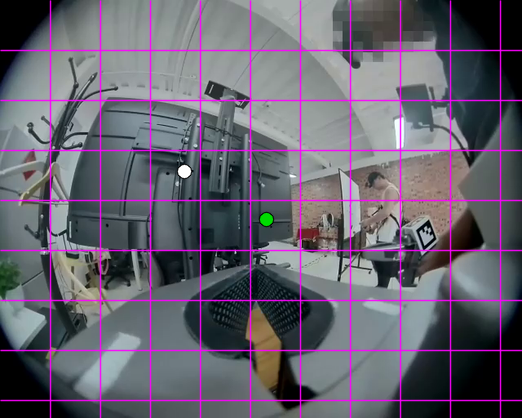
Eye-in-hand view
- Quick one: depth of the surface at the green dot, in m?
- Roughly 0.65 metres.
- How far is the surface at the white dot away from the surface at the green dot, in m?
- Roughly 0.45 metres.
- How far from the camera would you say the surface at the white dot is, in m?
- Roughly 0.35 metres.
